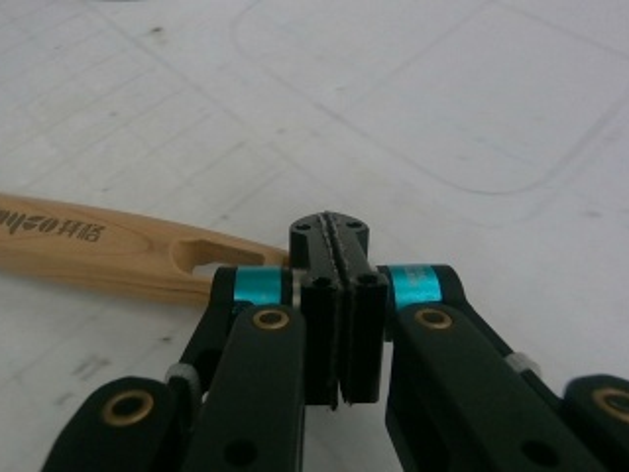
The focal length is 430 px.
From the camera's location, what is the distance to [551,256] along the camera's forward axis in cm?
12.8

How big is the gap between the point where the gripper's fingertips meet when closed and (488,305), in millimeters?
49

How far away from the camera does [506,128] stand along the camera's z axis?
0.154m

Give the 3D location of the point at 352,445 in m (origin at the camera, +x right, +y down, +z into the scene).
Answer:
(0.009, 0.049, 0.101)

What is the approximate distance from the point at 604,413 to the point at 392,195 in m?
0.091

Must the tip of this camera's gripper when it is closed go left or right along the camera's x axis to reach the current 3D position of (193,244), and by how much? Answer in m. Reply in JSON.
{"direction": "left", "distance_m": 0.028}

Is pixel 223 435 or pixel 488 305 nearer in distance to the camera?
pixel 223 435

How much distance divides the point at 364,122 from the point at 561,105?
0.234 ft

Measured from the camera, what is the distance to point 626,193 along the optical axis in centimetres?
14.1

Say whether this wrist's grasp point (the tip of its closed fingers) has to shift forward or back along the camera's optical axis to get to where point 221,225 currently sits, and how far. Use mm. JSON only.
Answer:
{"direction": "forward", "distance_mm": 19}

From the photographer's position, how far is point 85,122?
0.154m

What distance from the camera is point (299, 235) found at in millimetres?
94

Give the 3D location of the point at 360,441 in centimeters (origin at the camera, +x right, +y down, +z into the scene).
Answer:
(1.1, 4.8, 10.2)

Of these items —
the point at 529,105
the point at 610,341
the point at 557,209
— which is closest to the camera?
the point at 610,341

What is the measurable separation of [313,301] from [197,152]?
9.2cm

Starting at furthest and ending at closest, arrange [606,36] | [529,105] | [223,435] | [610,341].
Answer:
[606,36]
[529,105]
[610,341]
[223,435]

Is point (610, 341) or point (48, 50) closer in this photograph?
point (610, 341)

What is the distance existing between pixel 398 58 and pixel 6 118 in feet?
0.510

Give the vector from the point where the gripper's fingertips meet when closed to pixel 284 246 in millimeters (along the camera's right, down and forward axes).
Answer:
(-9, -3, 15)

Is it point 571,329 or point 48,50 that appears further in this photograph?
point 48,50

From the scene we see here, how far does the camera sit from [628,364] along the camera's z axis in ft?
0.370

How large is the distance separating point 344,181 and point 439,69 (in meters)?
0.068

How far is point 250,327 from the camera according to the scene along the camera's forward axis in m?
0.067

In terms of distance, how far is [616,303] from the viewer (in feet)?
0.397

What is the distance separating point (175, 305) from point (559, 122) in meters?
0.143

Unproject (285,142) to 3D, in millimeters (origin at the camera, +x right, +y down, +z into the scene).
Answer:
(-10, -33, 150)

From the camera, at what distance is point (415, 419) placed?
0.226ft
